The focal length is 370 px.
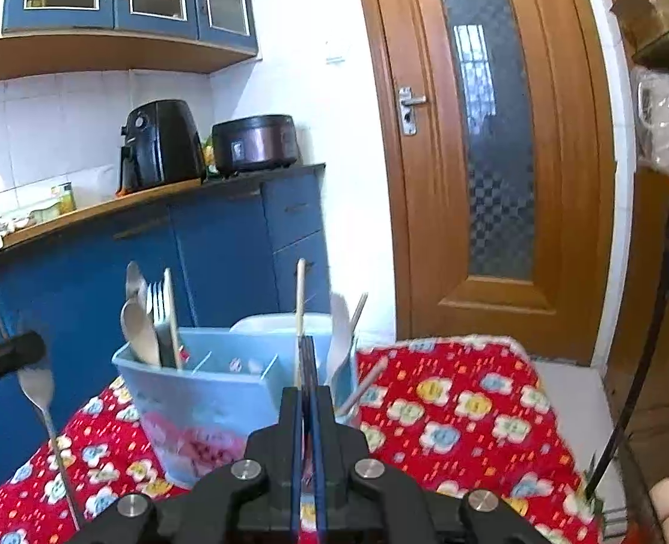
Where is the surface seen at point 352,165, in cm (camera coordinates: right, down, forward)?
(7.6, -42.2, 142.3)

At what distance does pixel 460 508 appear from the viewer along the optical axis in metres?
0.06

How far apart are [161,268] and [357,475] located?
83.6 centimetres

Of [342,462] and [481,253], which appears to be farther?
[481,253]

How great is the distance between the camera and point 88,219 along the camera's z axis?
0.60 m

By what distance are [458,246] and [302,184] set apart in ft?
2.08

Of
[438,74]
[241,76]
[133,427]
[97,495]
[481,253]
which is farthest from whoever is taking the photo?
[241,76]

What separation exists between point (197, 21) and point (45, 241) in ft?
3.28

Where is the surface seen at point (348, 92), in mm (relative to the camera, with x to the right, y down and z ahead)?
(67, -703, 1322)

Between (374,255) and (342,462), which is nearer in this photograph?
(342,462)

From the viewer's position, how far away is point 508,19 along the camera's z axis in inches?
38.50

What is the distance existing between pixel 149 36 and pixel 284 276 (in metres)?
0.96

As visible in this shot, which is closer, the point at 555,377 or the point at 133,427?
the point at 133,427

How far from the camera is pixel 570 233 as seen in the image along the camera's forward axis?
113.7cm

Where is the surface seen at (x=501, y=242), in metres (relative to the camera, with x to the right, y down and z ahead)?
(0.625, -0.119, 1.279)

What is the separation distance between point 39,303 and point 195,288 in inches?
16.75

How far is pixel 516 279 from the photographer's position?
1.29 meters

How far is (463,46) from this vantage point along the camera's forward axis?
1.09 meters

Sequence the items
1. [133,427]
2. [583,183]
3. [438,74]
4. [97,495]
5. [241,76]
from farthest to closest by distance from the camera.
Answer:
[241,76], [438,74], [583,183], [133,427], [97,495]

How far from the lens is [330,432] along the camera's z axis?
0.304 ft

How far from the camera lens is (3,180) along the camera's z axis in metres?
0.75

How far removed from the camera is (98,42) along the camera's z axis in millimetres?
777

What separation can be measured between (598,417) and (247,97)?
1890 millimetres
